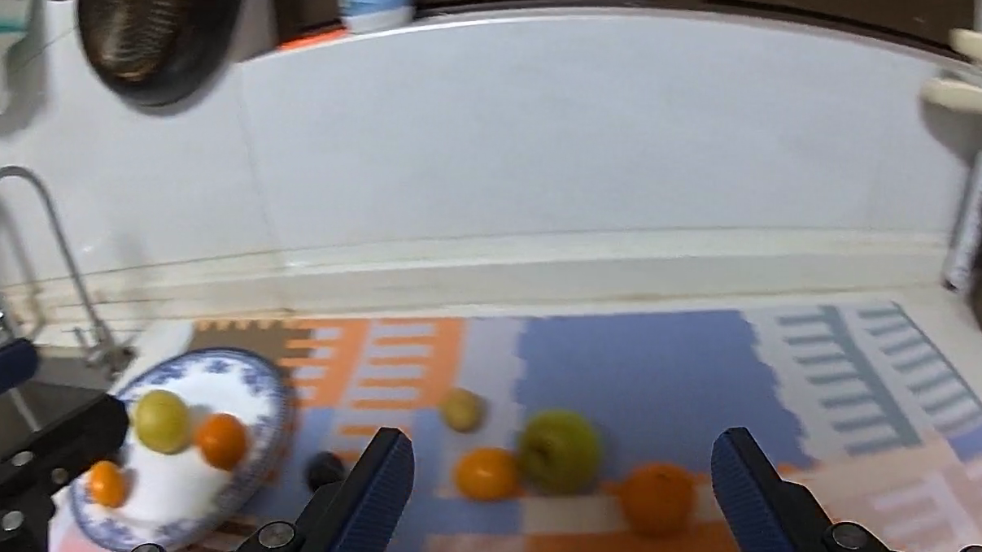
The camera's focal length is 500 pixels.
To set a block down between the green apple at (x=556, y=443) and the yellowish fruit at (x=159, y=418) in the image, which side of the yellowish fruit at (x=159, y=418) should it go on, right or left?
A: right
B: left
A
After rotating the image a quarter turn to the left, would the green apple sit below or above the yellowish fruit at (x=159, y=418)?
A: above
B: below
A
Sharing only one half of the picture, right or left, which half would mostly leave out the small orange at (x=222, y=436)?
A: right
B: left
A
